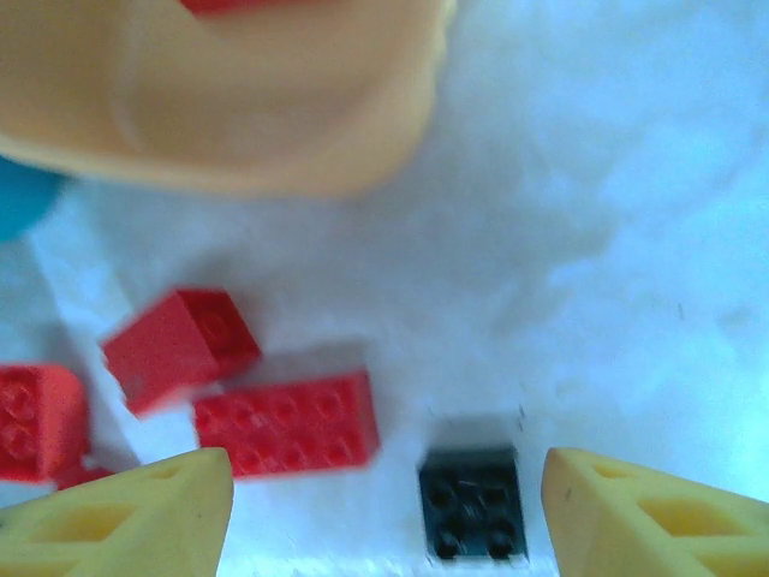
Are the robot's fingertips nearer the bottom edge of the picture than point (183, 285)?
yes
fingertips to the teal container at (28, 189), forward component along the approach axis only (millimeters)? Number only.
122
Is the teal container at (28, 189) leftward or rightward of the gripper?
left
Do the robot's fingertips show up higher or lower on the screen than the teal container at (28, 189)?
lower
